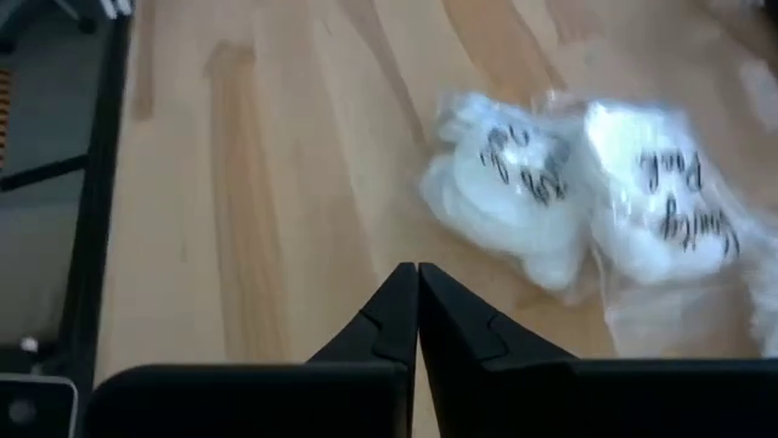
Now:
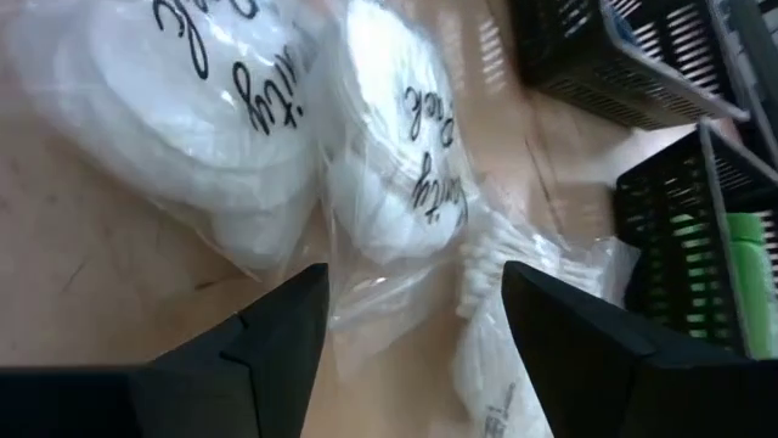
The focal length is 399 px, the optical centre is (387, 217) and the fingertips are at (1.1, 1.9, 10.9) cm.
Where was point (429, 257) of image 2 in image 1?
[700, 281]
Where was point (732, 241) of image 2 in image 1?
out of view
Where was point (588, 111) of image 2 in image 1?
out of view
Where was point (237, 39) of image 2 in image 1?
[521, 158]
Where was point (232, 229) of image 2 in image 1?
[536, 266]
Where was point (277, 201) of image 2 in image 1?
[559, 245]
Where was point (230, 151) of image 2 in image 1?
[526, 219]
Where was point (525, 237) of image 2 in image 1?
out of view
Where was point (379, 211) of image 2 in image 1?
[629, 243]
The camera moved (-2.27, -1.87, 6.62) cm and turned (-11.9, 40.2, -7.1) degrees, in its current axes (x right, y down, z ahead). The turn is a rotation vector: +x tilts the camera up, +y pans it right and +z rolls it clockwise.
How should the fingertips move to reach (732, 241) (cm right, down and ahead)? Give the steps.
Match in image 1: out of view, so can't triangulate
Depth: about 20.4 cm
Right of the camera: about 17.9 cm
Down from the camera: about 1.3 cm
From the fingertips = (right, down, depth) - fingertips = (17.9, 1.3, 20.4) - (1.1, 1.9, 10.9) = (16.8, -0.6, 9.5) cm
Between the fingers? no
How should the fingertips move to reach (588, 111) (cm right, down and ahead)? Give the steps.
Match in image 1: out of view, so can't triangulate
Depth: about 24.0 cm
Right of the camera: about 12.3 cm
Down from the camera: about -6.4 cm
From the fingertips = (right, down, depth) - fingertips = (12.3, -6.4, 24.0) - (1.1, 1.9, 10.9) = (11.2, -8.3, 13.1) cm
Between the fingers? no
